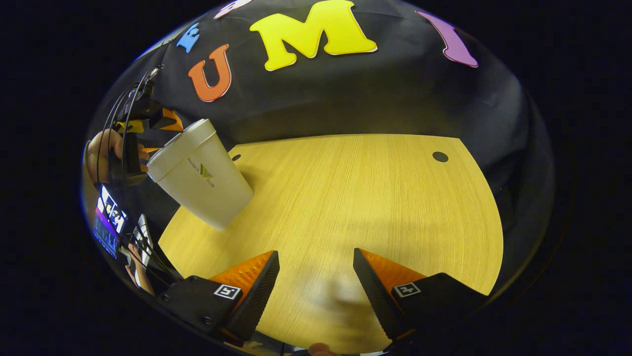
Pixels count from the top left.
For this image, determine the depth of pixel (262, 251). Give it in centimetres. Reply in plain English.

The distance between the lens and pixel (262, 251) is 30.8 cm.

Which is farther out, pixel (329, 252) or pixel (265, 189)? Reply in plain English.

From the camera's viewpoint, the farther of pixel (329, 252) and pixel (265, 189) is pixel (265, 189).

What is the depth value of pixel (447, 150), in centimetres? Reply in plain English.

Pixel (447, 150) lies at roughly 39.0 cm from the camera.

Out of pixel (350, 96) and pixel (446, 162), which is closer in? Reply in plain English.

When pixel (350, 96) and pixel (446, 162) are compared by distance to the camera, the closer is pixel (446, 162).

